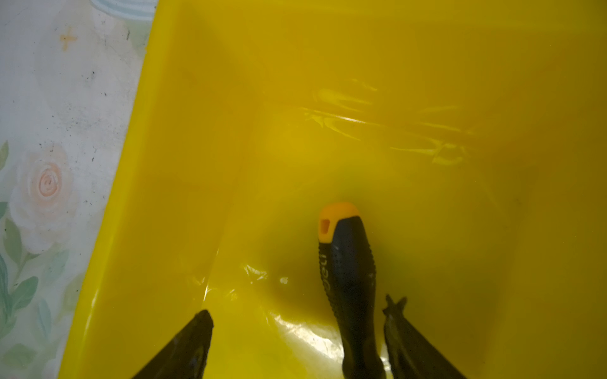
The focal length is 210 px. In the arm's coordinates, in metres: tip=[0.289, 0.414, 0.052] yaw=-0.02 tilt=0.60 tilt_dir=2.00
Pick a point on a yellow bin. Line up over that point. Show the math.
Yellow bin: pixel (428, 112)
Spot straight below the gripper: (313, 289)
Error right in the image ≈ 0.062 m
Error up in the image ≈ 0.091 m
Image right, in the arm's axes = (cos(yaw), sin(yaw)) = (cos(-0.02), sin(-0.02)) = (1.000, -0.020)
Image up, in the arm's axes = (-sin(yaw), cos(yaw)) = (0.020, 1.000)
Move = error right × image right + error up × image up = 0.062 × (1.000, -0.020) + 0.091 × (0.020, 1.000) = (0.064, 0.090) m
New position = tip + move = (0.289, 0.414) + (0.064, 0.090) = (0.353, 0.504) m
Length of the move = √(0.064² + 0.090²) = 0.110 m
Lined up already (within 0.02 m)? 0.110 ≥ 0.02, so no
